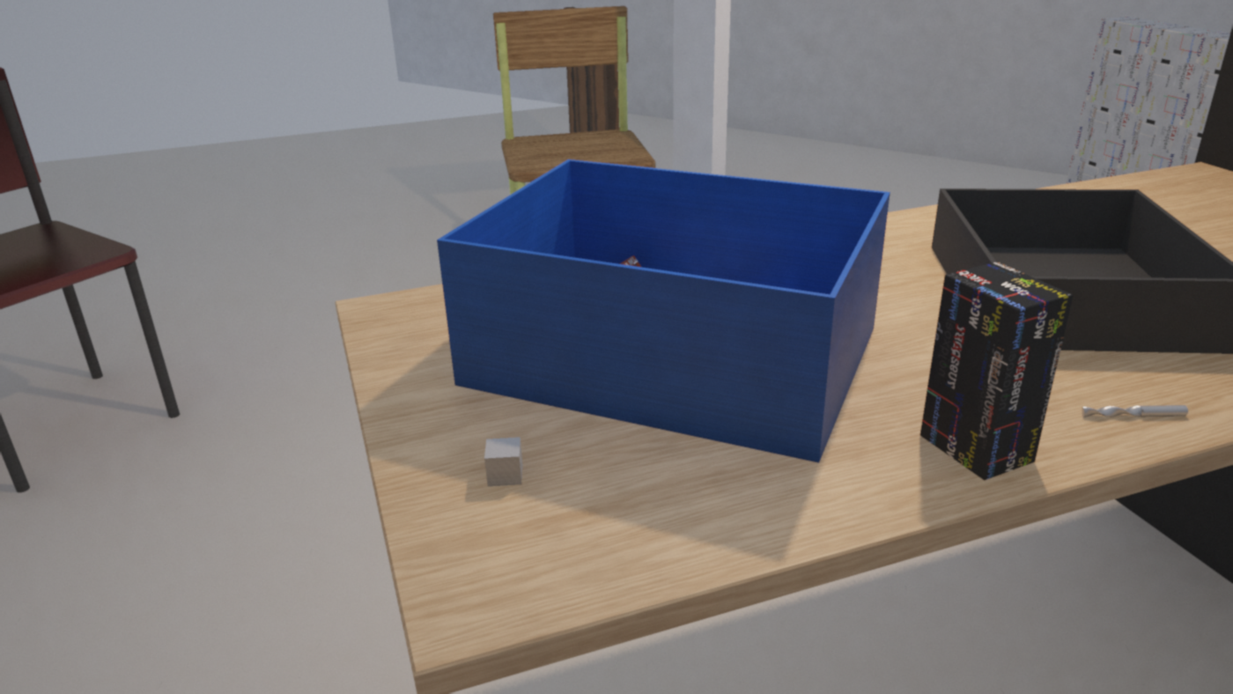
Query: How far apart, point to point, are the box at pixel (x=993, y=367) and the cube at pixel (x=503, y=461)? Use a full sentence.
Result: The actual distance between the box at pixel (x=993, y=367) and the cube at pixel (x=503, y=461) is close to 1.4 feet.
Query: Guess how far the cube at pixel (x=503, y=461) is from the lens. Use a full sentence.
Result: By my estimate, the cube at pixel (x=503, y=461) is 2.7 feet from the camera.
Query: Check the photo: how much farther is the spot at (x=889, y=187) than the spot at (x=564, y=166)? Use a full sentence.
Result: The extra depth of the spot at (x=889, y=187) over the spot at (x=564, y=166) is 9.0 feet.
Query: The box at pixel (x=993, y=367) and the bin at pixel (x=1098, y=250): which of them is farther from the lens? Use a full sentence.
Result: When the box at pixel (x=993, y=367) and the bin at pixel (x=1098, y=250) are compared by camera distance, the farther is the bin.
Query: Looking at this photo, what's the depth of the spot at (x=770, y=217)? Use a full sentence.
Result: The scene depth at the spot at (x=770, y=217) is 3.5 feet.
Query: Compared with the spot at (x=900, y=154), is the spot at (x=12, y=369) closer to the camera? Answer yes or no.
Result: Yes
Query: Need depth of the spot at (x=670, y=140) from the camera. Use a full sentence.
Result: The camera is separated from the spot at (x=670, y=140) by 15.2 feet.
